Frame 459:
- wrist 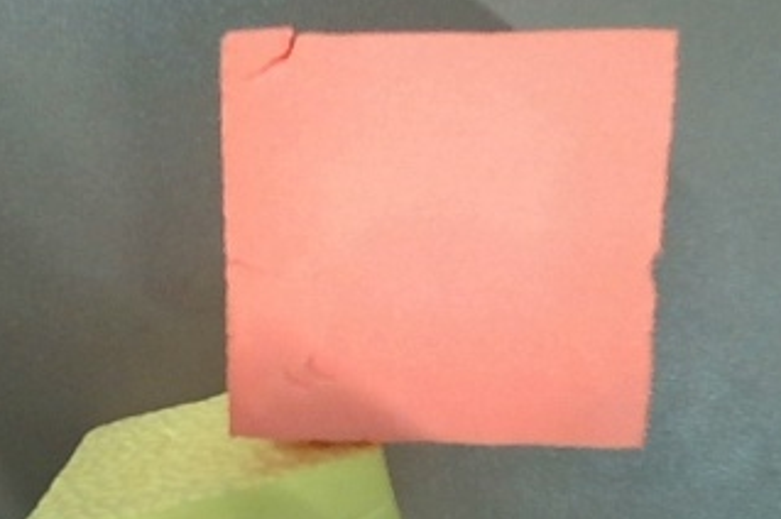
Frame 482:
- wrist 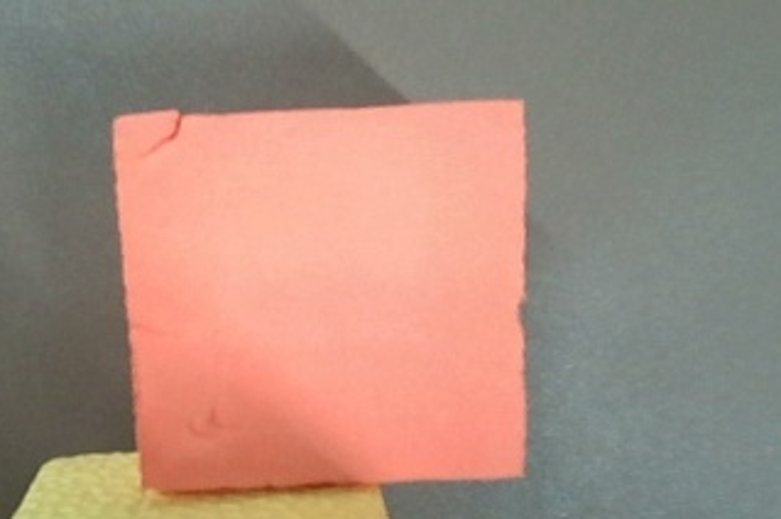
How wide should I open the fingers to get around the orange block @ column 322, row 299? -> The width of the orange block @ column 322, row 299 is 6.2 centimeters.
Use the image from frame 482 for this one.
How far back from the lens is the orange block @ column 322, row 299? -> The range from the camera to the orange block @ column 322, row 299 is 14.6 centimeters.
